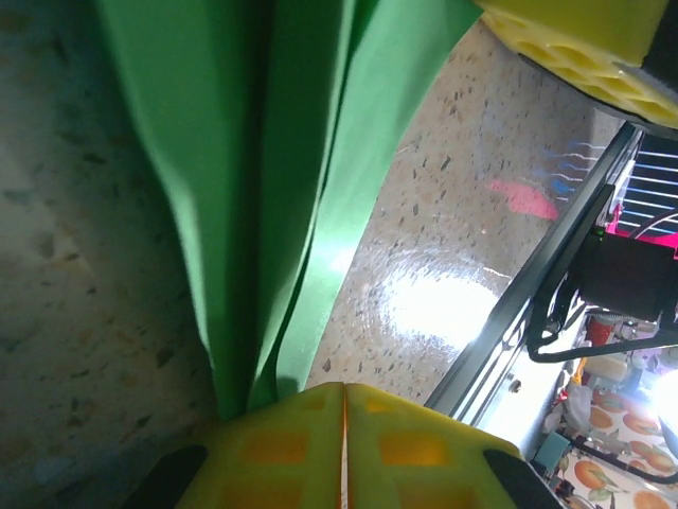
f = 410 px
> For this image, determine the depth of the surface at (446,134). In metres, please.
~0.113 metres
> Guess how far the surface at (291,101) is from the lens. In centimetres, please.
~6.2 centimetres
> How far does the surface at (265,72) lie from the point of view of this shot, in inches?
~2.3 inches
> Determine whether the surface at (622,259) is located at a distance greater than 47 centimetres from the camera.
no
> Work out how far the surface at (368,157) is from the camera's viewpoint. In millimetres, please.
~83 millimetres
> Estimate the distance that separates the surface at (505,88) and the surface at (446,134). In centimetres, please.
~4.1 centimetres
